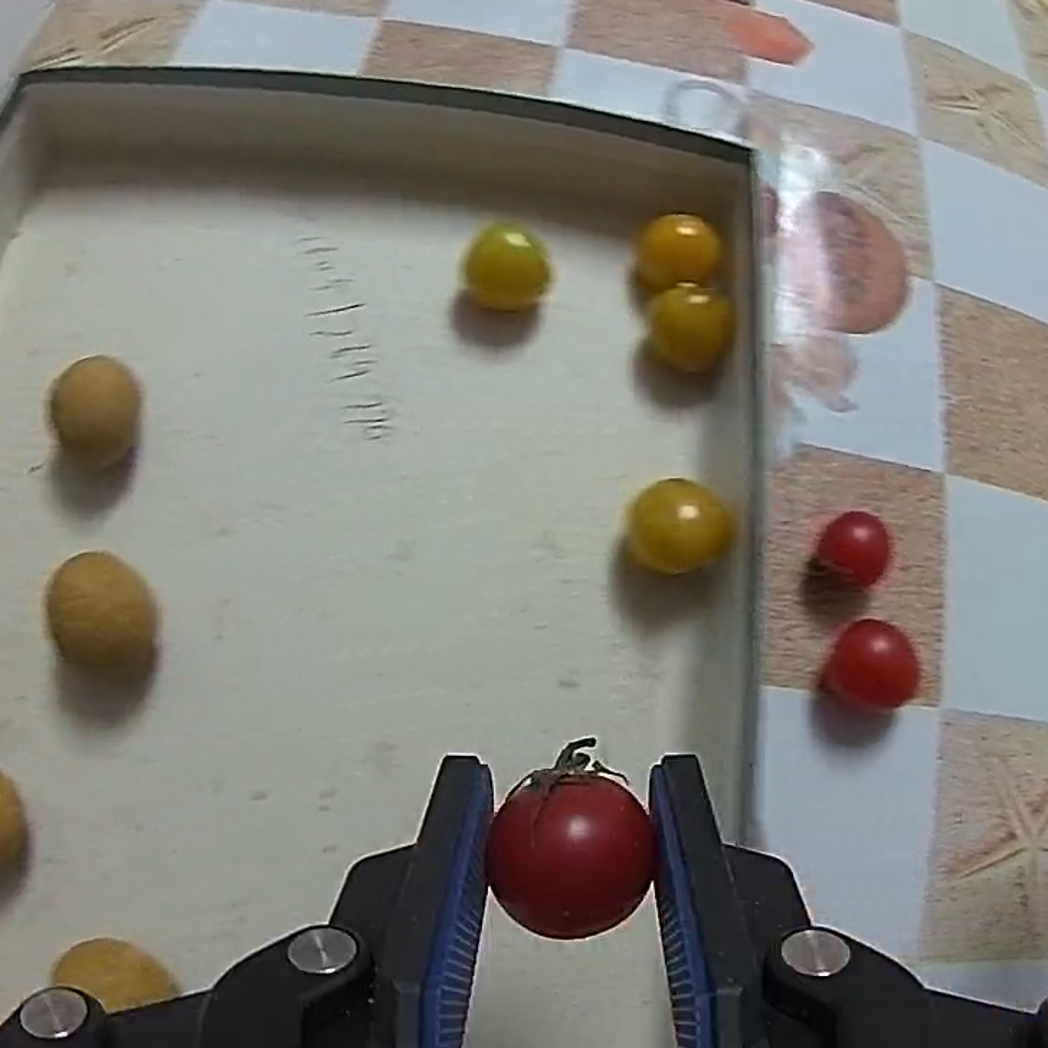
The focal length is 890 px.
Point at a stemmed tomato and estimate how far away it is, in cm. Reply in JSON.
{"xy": [572, 857], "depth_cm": 10.7}
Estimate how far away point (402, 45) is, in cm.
25.1
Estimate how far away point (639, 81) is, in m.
0.260
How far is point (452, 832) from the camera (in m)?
0.100
